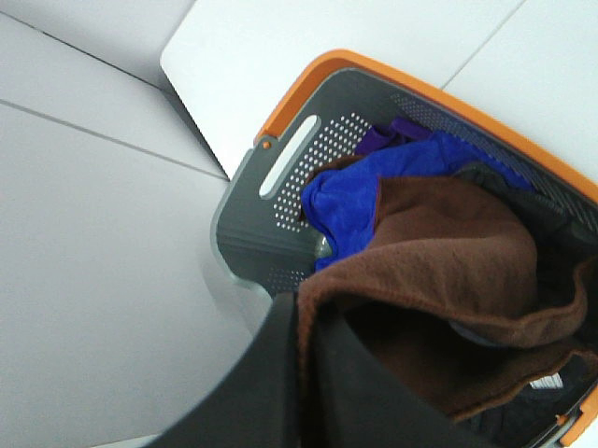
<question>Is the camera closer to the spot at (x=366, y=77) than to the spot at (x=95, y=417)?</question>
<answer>no</answer>
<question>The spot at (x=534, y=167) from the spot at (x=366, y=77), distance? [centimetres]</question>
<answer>~19.0 cm</answer>
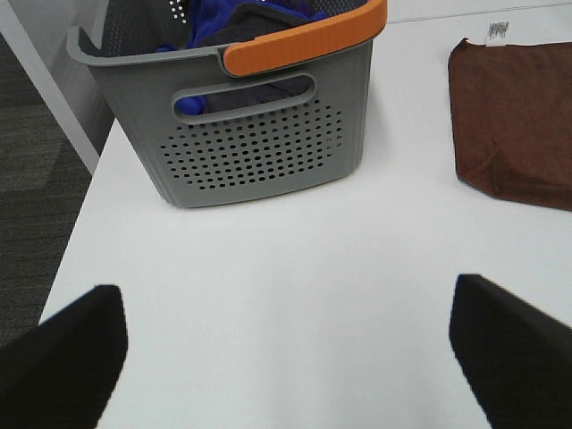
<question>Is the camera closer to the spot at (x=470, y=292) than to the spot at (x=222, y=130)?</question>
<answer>yes</answer>
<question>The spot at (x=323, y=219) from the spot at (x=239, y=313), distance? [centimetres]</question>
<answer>~12.8 cm</answer>
